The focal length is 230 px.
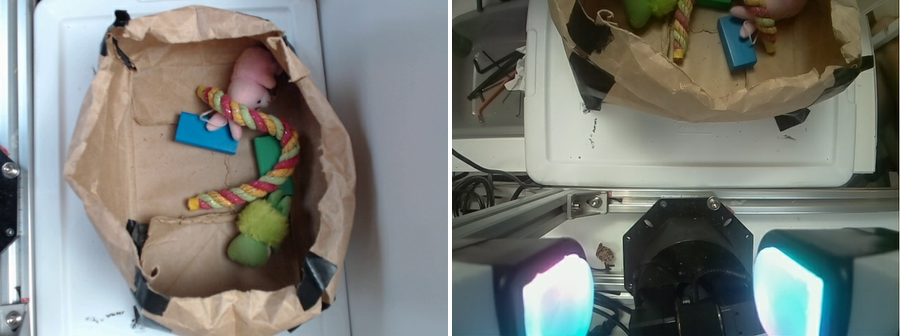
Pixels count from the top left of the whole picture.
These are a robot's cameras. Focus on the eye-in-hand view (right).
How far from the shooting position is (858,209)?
266 millimetres

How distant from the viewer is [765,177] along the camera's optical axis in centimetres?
26.9

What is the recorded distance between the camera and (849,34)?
0.164 meters

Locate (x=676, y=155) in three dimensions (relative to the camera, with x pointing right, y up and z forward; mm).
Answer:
(14, 18, 272)

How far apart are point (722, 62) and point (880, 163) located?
0.238 m

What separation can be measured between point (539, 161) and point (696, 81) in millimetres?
212

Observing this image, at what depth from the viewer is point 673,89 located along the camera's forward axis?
151 millimetres

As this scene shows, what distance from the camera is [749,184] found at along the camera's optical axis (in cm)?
27.0

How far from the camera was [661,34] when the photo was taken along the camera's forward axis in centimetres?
27.6

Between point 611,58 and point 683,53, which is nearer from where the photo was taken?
point 611,58

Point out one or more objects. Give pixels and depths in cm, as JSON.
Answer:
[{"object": "aluminium rail", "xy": [789, 203], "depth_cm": 26.7}]

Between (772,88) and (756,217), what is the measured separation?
157 mm

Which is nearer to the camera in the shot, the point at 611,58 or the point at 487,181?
the point at 611,58

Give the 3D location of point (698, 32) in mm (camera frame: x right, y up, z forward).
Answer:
(42, 170, 277)

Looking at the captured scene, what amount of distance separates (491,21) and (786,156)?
1.401 feet

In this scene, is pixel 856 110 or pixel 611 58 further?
pixel 856 110

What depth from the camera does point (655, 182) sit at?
27.1 cm

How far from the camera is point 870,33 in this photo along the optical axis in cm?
26.8
